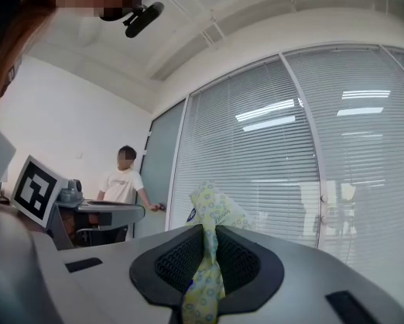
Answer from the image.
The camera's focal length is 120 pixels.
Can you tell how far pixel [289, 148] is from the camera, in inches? 20.8 inches
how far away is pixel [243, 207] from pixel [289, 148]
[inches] 16.3 inches
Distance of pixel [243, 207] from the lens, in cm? 61.3 centimetres
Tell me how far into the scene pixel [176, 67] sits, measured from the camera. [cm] 196.9 centimetres
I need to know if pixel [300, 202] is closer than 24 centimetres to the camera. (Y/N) N
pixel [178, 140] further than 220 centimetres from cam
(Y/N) N
